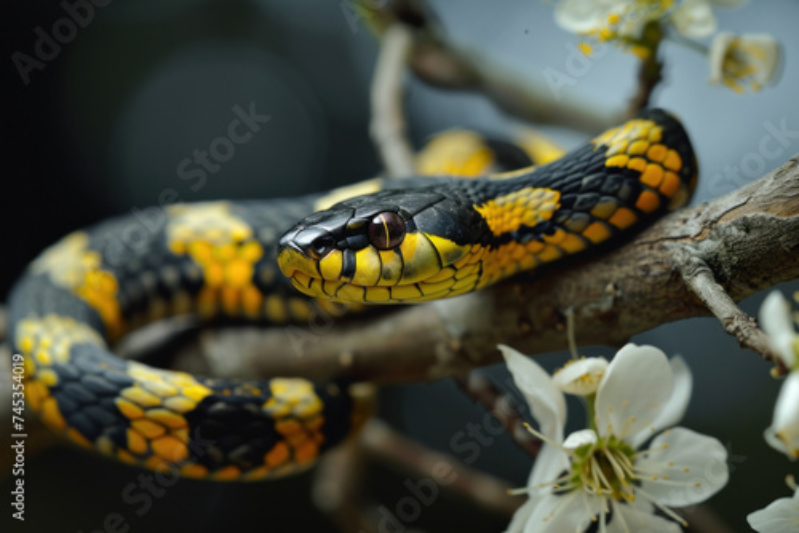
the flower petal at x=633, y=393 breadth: 9 millimeters.
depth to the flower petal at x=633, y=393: 149 millimeters.
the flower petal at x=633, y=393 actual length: 13 millimeters.
